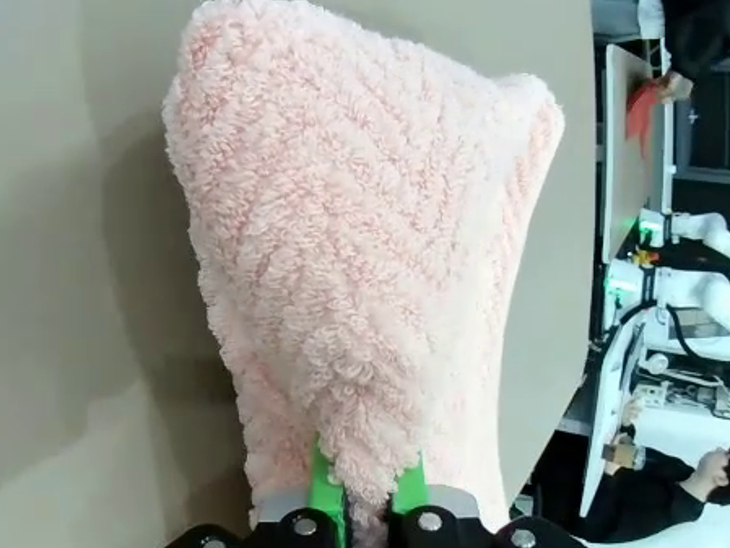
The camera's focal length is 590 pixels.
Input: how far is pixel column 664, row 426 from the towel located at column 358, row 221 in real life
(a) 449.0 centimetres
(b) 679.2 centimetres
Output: (a)
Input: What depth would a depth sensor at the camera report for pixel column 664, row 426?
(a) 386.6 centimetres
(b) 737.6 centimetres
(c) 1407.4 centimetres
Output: (a)
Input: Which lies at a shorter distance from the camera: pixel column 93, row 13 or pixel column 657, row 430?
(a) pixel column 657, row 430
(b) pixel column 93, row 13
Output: (b)
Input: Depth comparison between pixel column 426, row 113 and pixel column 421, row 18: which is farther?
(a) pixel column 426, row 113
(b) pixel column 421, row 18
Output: (b)
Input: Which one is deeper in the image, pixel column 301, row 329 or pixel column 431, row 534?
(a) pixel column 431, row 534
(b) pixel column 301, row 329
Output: (b)
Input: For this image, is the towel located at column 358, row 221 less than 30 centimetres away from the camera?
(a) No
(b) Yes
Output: (b)
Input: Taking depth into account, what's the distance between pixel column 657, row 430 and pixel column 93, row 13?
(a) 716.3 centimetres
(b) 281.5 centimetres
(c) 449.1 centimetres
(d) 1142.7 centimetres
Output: (c)
